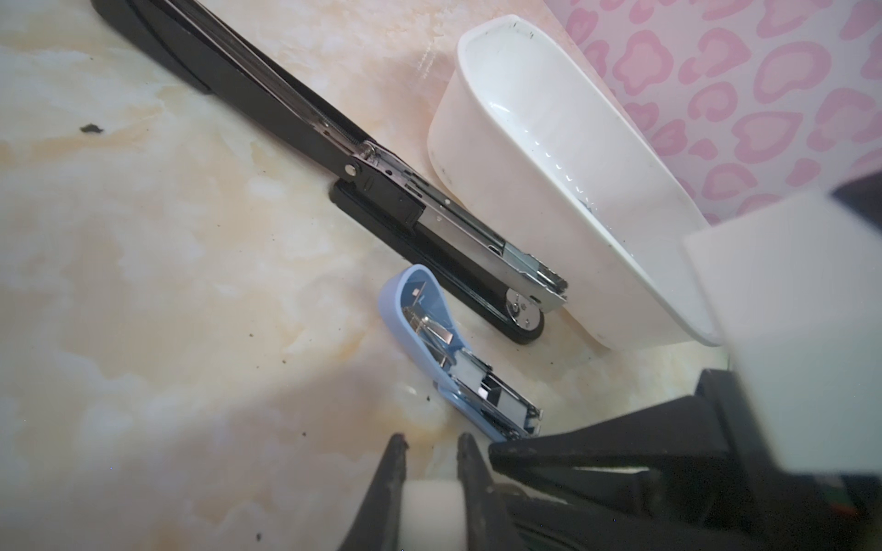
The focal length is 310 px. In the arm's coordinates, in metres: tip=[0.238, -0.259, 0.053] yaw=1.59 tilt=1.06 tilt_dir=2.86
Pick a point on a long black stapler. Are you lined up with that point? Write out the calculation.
Long black stapler: at (399, 209)
Where the gripper would land if lowered vertically: (373, 456)
Offset right in the image: about -0.003 m
Offset up in the image: about 0.107 m
Image right, in the arm's axes = (cos(yaw), sin(yaw)) = (cos(1.59), sin(1.59)) = (-0.019, 1.000)
Image up, in the arm's axes = (-sin(yaw), cos(yaw)) = (-1.000, -0.019)
Move = offset right * image right + offset up * image up = -0.003 * (-0.019, 1.000) + 0.107 * (-1.000, -0.019) = (-0.107, -0.005) m
Target = tip + move = (0.238, -0.259) + (-0.107, -0.005) = (0.131, -0.264) m
Length of the move = sqrt((-0.107)^2 + (-0.005)^2) = 0.107 m
Lined up (within 0.02 m)? 0.107 >= 0.02, so no
